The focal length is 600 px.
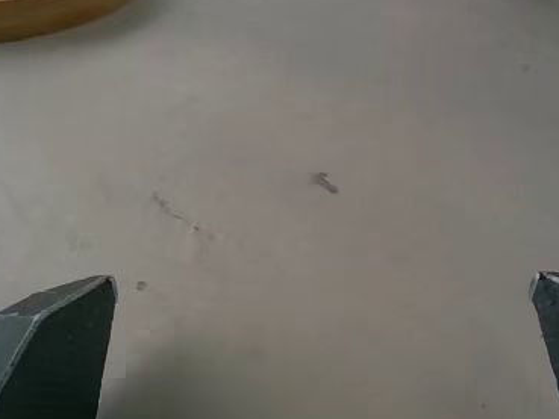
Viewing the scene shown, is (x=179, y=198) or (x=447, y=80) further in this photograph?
(x=447, y=80)

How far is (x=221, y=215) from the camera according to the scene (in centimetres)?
14.3

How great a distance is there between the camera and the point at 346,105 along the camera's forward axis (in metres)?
0.188

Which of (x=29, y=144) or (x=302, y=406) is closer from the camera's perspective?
(x=302, y=406)

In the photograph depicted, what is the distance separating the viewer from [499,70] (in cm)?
21.7

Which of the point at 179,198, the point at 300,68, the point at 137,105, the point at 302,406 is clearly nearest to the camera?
the point at 302,406

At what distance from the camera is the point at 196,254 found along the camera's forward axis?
0.132 m

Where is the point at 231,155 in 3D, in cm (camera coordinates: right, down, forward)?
(-1.3, -1.4, 16.3)

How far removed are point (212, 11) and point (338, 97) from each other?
72 mm

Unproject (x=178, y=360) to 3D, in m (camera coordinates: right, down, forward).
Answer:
(-0.019, 0.029, 0.111)

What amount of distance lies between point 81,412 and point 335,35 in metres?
0.178

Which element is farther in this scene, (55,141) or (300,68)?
(300,68)

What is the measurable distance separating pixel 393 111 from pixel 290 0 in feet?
0.285

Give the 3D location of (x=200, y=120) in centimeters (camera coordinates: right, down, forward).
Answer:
(-2.3, -2.5, 17.4)

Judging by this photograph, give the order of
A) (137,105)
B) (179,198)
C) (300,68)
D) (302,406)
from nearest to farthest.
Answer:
(302,406) < (179,198) < (137,105) < (300,68)

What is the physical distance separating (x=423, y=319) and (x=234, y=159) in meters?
0.068

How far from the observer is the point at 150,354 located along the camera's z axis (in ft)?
0.367

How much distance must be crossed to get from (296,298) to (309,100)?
0.082 meters

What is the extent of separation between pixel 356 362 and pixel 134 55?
0.134 meters

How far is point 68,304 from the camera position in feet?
0.275

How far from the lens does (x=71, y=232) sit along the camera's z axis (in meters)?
0.134

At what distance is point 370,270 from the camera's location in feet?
0.436

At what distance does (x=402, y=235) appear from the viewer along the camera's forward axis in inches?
5.63
